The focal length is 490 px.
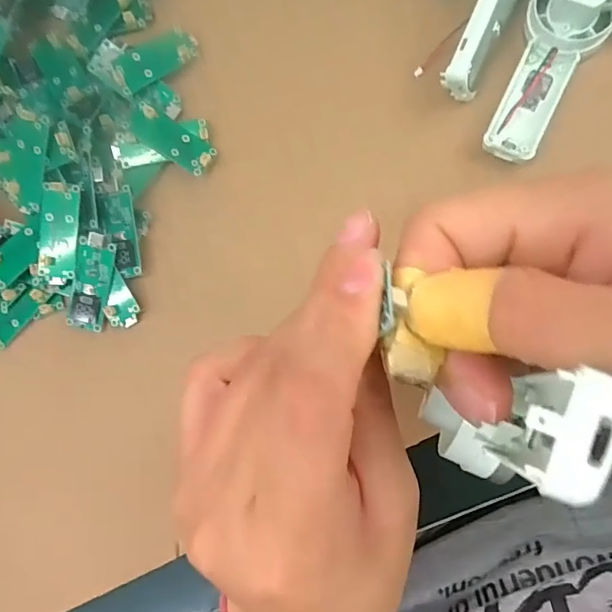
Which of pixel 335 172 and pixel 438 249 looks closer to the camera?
pixel 438 249

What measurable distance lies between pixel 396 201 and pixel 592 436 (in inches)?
7.01

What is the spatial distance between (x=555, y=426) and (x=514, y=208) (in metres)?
0.052

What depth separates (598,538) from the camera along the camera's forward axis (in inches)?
10.11

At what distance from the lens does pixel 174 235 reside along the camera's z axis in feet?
0.859

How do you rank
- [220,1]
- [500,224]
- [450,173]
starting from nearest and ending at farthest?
[500,224] < [450,173] < [220,1]

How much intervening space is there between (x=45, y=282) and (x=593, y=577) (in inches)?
11.39

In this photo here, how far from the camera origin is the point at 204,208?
26.2 cm

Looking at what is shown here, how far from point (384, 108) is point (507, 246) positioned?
16.5 cm

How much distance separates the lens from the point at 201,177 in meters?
0.263

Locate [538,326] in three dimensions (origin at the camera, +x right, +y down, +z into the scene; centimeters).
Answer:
(4.7, 0.4, 10.0)

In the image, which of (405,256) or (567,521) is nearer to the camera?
(405,256)

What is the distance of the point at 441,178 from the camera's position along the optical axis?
245mm

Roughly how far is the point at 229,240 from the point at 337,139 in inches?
3.06

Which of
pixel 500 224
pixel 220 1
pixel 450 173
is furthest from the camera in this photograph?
pixel 220 1

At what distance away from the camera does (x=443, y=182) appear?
9.60 inches

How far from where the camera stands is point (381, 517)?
0.430 feet

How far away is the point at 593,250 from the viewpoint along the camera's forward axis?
0.110 metres

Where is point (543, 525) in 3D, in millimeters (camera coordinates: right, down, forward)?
(127, 117, 264)

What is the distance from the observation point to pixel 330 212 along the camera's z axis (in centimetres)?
25.5

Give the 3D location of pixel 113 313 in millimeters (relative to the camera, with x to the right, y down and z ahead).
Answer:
(-101, 4, 259)

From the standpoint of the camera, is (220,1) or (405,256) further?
(220,1)

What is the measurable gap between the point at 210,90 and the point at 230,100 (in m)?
0.013
